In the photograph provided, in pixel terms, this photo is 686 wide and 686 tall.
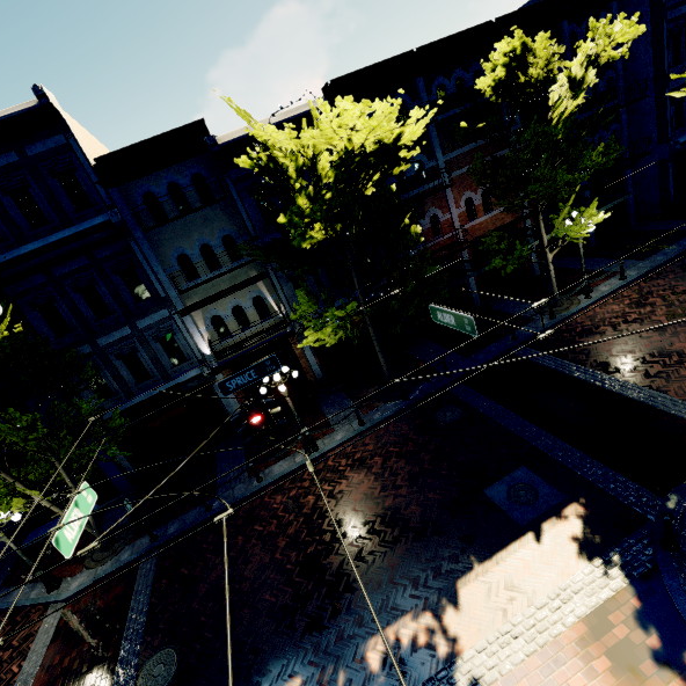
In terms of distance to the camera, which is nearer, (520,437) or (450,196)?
(520,437)

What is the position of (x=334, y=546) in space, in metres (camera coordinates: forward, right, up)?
(10.05, -0.25, -5.51)

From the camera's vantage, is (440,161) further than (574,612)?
Yes

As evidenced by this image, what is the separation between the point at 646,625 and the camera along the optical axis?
21.0 feet

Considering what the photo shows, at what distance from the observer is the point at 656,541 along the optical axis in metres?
7.41

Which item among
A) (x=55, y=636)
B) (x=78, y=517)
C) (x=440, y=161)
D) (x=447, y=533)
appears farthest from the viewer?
(x=440, y=161)

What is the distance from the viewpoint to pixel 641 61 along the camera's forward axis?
19420 mm

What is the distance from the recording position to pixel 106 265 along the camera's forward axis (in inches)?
565

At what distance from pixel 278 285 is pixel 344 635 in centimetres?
1229

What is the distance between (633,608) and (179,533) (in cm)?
1241

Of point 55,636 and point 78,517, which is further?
point 55,636

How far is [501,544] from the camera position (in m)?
8.50

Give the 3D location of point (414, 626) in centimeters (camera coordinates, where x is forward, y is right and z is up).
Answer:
(765, 145, -581)

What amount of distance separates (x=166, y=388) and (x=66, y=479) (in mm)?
4569

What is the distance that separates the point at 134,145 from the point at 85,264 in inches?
190

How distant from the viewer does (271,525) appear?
1155 centimetres

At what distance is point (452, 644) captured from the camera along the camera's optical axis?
7.14m

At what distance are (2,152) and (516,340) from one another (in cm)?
1988

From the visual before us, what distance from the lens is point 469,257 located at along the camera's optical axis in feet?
62.7

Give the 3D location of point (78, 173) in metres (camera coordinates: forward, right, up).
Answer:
(13.06, -9.50, 6.09)

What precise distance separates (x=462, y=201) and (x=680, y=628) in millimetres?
16668

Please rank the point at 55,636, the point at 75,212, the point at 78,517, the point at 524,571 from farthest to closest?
the point at 75,212, the point at 55,636, the point at 524,571, the point at 78,517

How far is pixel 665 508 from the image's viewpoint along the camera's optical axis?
789 cm
